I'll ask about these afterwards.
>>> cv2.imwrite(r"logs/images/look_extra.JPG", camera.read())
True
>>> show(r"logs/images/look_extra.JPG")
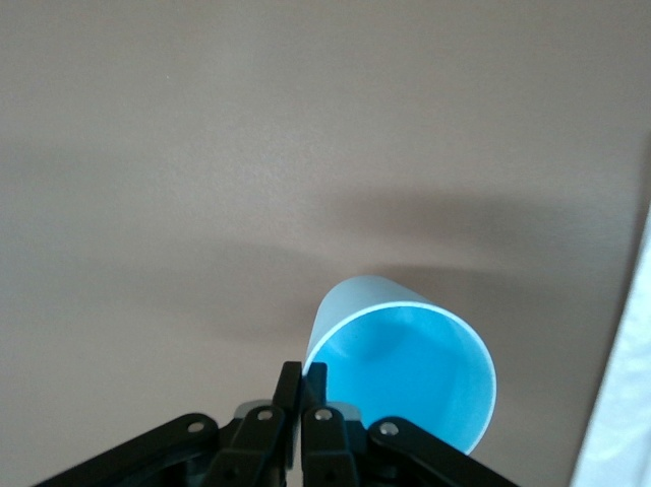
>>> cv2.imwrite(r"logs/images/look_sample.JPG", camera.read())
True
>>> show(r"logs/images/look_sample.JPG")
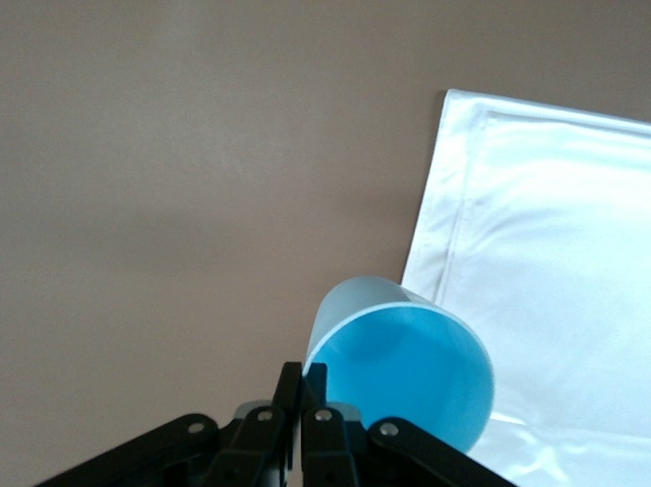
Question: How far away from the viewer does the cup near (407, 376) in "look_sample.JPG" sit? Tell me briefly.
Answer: Looks like 21.5 cm.

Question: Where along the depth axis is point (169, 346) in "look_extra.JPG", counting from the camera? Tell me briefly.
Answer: Approximately 30.5 cm.

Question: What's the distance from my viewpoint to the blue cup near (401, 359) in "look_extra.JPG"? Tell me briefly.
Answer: It's roughly 23.6 cm from the lens.

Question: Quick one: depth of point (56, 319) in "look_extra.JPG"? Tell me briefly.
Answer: 31.3 cm from the camera.

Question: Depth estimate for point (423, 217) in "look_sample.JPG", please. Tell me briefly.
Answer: Estimated at 43.9 cm.

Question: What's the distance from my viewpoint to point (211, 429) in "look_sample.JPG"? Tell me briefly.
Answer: The depth is 11.0 cm.

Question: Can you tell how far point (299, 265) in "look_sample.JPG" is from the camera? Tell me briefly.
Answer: Close to 45.3 cm.

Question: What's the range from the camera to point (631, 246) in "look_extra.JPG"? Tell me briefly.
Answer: 26.1 cm or so.

